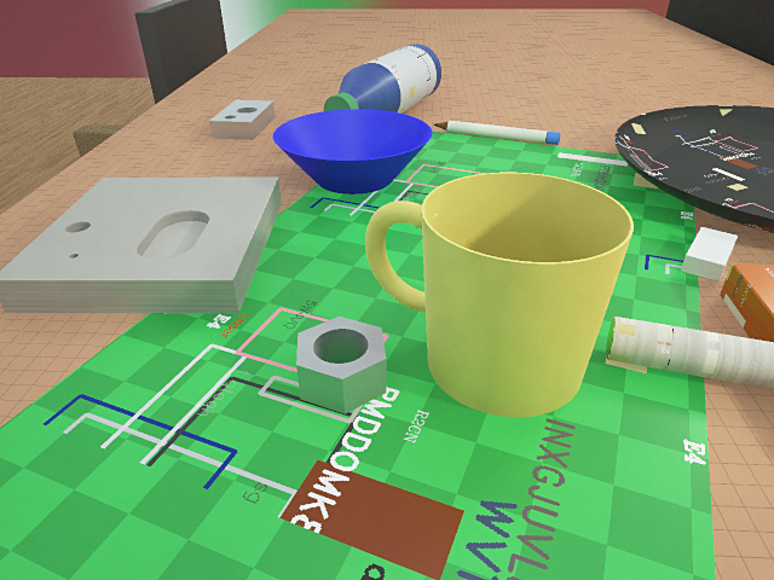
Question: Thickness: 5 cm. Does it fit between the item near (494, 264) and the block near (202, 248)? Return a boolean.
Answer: True

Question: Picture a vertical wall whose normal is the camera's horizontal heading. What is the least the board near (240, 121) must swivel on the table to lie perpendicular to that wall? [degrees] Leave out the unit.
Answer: 8

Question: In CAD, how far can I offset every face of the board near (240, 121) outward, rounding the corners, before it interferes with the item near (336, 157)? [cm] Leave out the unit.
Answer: 8

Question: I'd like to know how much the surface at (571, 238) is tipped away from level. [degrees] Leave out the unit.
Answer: 86

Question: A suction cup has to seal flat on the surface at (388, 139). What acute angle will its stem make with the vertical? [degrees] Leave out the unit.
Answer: 51

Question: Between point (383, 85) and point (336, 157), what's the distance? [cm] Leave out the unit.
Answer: 10

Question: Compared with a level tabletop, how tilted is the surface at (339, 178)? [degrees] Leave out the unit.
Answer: 51

